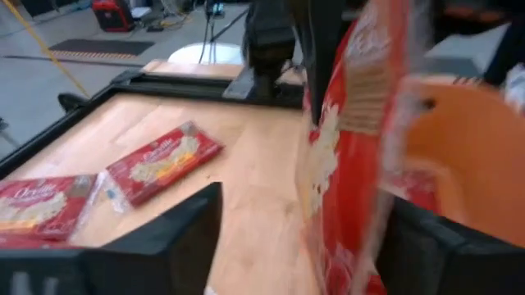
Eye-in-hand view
From the camera's view, which way should the gripper move to get away from the red packet at [146, 171]: left or right? -> Right
To separate the red packet at [146, 171] from the gripper, is it good advice to move the red packet at [146, 171] toward the camera image's left? -> Yes
